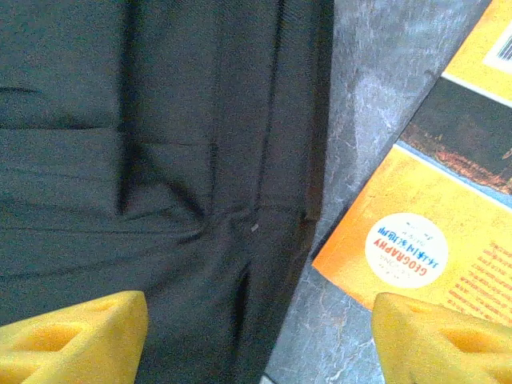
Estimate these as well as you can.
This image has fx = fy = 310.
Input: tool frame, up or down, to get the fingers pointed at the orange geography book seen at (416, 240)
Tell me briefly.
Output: You'd move down.
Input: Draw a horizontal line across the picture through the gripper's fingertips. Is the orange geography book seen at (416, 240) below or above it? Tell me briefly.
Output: The orange geography book seen at (416, 240) appears above the gripper's fingertips in the picture.
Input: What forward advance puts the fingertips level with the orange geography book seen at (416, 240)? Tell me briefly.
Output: Around 99 mm to go.
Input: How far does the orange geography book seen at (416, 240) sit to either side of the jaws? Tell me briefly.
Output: 102 mm to the right, more or less.
